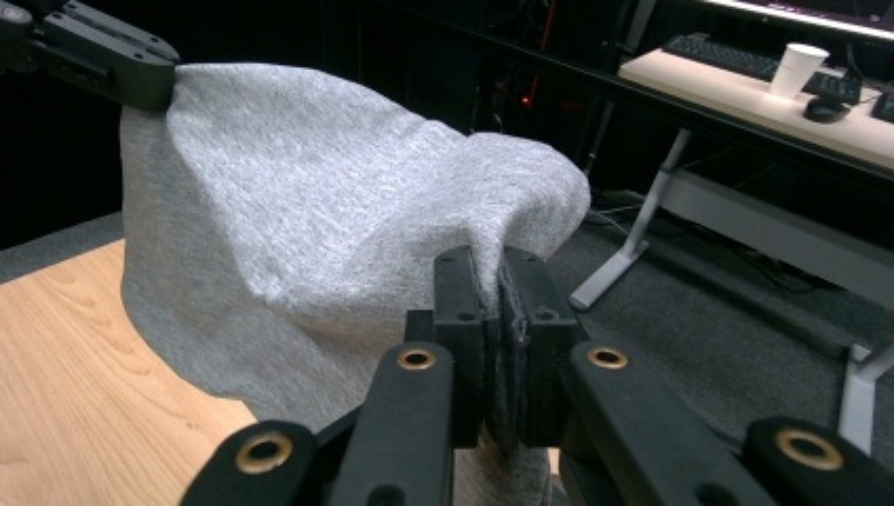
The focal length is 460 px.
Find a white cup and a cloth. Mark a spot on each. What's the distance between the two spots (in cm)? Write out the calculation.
White cup: pixel (798, 66), depth ≈ 92.5 cm
Cloth: pixel (317, 211), depth ≈ 18.2 cm
Offset across the image ≈ 84.8 cm
Depth offset = 92.5 - 18.2 = 74.3 cm
Distance = √(offset across the image² + depth offset²) = √(84.8² + 74.3²) = 112.7 cm
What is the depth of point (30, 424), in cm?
36.7
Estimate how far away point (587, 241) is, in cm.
172.4
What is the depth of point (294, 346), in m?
0.178
